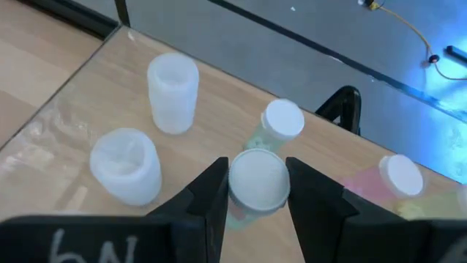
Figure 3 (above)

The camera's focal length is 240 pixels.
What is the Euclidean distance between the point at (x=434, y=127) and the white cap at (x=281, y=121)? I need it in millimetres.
1994 mm
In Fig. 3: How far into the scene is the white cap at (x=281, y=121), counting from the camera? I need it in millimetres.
147 mm
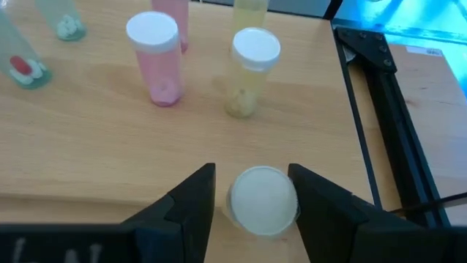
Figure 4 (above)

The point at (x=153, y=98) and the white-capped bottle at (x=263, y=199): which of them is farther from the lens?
the point at (x=153, y=98)
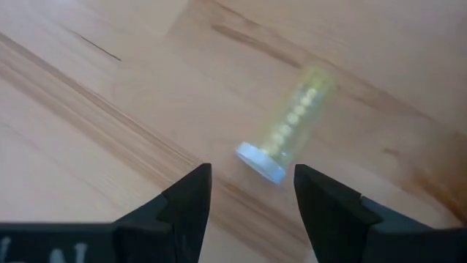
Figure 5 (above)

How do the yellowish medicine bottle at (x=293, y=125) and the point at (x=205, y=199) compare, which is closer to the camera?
the point at (x=205, y=199)
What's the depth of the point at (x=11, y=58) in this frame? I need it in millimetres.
156 mm
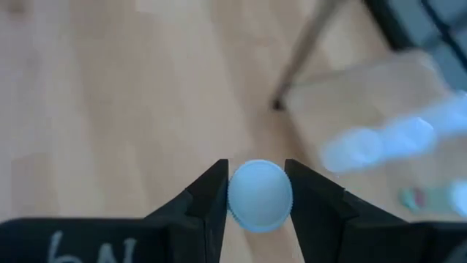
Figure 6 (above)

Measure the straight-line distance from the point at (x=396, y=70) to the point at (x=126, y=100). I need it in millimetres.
335 mm
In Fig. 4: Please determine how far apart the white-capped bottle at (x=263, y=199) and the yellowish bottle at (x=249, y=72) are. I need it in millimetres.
70 mm
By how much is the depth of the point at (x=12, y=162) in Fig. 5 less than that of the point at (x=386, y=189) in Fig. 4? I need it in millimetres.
68 mm
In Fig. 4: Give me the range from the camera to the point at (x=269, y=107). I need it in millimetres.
184 mm
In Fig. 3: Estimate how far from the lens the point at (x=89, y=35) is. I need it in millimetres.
264 mm
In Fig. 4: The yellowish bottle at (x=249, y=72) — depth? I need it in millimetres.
130 mm
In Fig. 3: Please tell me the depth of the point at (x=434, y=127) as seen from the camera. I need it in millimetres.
1615 mm
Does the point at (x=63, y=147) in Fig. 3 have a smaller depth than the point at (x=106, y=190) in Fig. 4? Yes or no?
no
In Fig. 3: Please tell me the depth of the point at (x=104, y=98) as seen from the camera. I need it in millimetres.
191 mm
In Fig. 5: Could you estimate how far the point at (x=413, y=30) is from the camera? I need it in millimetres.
149 mm
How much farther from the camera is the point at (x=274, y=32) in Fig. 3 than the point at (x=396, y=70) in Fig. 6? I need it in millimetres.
1319 mm
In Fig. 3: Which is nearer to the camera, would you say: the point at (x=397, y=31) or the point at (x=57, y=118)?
the point at (x=57, y=118)
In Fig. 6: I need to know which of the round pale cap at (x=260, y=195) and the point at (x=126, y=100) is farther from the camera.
the point at (x=126, y=100)
